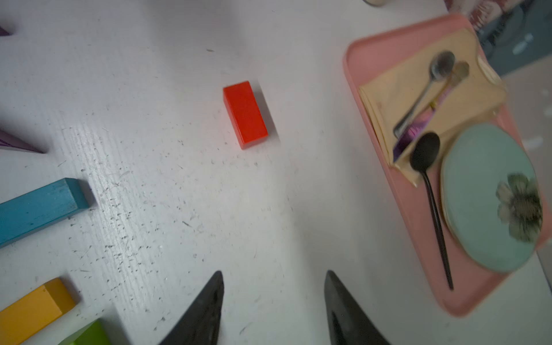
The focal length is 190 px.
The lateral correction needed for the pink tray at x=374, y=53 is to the right.
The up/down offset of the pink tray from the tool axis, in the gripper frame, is 10.5 centimetres up.
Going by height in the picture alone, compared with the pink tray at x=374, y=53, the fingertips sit lower.
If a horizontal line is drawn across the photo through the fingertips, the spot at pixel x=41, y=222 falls above it.
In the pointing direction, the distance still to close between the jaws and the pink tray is 26.4 centimetres.
